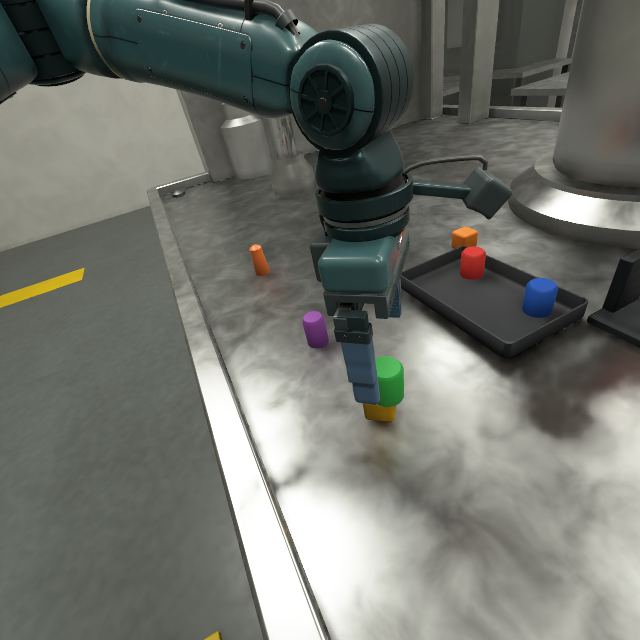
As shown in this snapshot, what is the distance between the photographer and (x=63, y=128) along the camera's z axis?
13.373 ft

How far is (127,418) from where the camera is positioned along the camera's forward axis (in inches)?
68.07

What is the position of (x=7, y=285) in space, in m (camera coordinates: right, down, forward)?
(-3.020, -0.333, 3.428)

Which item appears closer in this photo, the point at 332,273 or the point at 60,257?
the point at 332,273

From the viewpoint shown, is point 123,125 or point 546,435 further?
point 123,125

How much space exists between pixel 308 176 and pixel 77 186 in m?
4.588

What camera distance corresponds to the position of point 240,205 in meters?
1.117

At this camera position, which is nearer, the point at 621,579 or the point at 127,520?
the point at 621,579

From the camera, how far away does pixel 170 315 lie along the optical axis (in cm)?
242.9

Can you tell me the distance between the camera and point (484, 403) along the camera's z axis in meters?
0.390

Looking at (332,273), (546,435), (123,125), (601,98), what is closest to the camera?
(332,273)

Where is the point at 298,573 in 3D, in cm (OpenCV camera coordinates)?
(-1.6, 18.8, 26.4)

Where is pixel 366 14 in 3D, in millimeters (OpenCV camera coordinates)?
(177, -1163, 1350)

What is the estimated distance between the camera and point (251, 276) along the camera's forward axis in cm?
72.5

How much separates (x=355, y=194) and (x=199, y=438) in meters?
1.554

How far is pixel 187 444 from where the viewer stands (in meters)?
1.540

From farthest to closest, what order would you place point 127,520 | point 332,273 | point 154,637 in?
1. point 127,520
2. point 154,637
3. point 332,273

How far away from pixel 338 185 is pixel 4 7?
287mm

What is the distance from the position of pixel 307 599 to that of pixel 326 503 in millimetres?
90

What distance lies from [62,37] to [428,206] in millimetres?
733

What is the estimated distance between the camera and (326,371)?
473 millimetres

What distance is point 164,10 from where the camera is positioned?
23.2cm

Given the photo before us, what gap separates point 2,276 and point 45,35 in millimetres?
4555
